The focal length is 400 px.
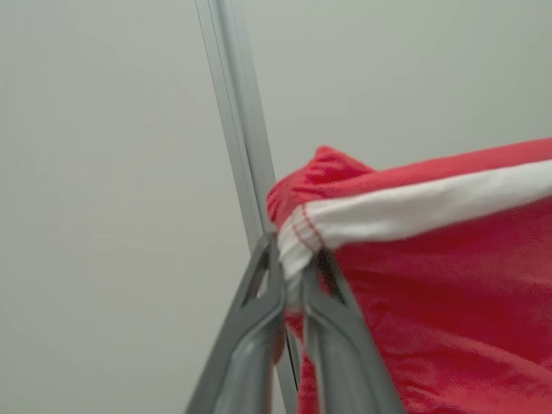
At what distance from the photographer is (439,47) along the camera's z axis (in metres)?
0.668

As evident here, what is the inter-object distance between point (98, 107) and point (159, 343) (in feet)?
1.081

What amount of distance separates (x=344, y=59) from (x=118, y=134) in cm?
38.3

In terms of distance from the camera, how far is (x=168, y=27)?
56.3 cm

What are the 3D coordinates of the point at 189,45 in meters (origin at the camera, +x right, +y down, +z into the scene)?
(-0.121, -0.228, 0.580)

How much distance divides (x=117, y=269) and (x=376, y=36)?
1.764 feet

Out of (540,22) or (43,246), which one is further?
(540,22)

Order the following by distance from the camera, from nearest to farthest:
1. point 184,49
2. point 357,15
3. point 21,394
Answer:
point 21,394 → point 184,49 → point 357,15

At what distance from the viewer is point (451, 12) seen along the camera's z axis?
0.659 m

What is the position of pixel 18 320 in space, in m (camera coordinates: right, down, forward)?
(-0.308, 0.137, 0.493)

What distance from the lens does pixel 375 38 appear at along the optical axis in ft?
2.173

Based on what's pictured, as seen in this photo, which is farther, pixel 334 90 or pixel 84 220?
pixel 334 90

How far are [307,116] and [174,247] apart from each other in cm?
30.3

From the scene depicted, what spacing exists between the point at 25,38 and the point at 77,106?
91 mm

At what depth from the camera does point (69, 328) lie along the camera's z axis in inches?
20.49

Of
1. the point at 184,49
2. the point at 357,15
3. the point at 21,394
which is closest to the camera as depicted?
the point at 21,394

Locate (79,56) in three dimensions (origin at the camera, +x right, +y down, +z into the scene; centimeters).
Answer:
(-24.2, -18.6, 51.2)

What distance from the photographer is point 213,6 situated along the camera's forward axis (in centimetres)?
59.3

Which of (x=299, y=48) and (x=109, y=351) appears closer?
(x=109, y=351)

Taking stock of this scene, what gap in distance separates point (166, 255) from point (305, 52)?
1.284 ft

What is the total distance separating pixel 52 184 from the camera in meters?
0.504

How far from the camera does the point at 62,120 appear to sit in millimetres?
506

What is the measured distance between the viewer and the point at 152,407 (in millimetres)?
574
